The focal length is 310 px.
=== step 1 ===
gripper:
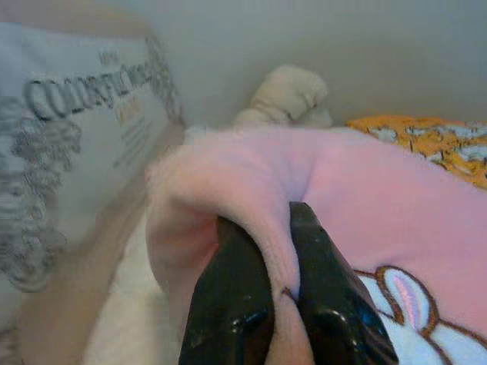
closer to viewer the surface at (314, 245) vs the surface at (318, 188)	The surface at (314, 245)
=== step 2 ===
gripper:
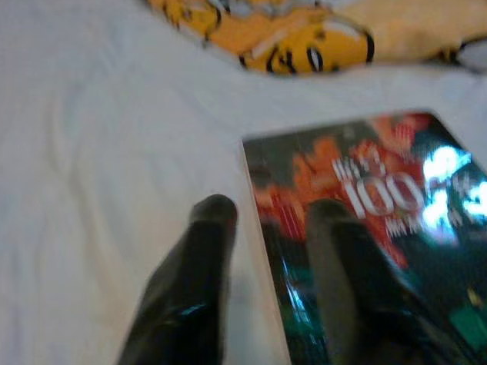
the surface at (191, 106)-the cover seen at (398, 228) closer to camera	The cover seen at (398, 228)
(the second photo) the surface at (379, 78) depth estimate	30.3 cm
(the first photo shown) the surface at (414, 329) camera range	9.3 cm
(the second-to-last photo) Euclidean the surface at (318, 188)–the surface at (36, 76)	50.2 cm
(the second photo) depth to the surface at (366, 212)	18.5 cm
